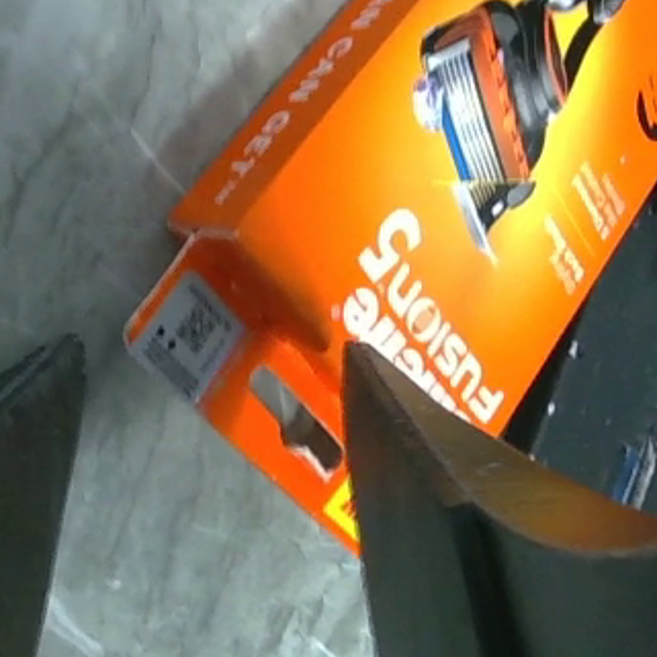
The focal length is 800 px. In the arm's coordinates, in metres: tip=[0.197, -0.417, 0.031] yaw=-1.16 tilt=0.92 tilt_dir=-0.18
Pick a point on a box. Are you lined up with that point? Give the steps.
Box: at (430, 193)
Going straight down, the gripper lands at: (200, 351)
Offset right in the picture ≈ 0.054 m
Offset up in the picture ≈ 0.029 m
Picture right, in the arm's axes = (cos(yaw), sin(yaw)) = (cos(-1.16), sin(-1.16)) = (0.399, -0.917)
Picture up, in the arm's axes = (-sin(yaw), cos(yaw)) = (0.917, 0.399)
Move = offset right × picture right + offset up × picture up = 0.054 × (0.399, -0.917) + 0.029 × (0.917, 0.399) = (0.048, -0.038) m
Goal = tip + move = (0.197, -0.417) + (0.048, -0.038) = (0.245, -0.455) m
Length of the move = √(0.048² + (-0.038)²) = 0.061 m
Lined up (within 0.02 m)? 0.061 ≥ 0.02, so no
